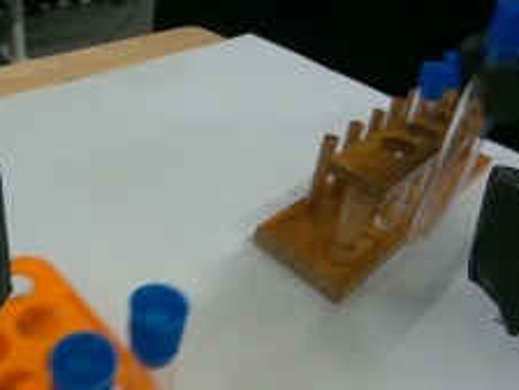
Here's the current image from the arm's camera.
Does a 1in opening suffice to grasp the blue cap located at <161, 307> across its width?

Yes.

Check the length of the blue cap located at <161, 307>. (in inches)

0.9

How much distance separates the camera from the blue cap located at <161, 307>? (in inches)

5.4

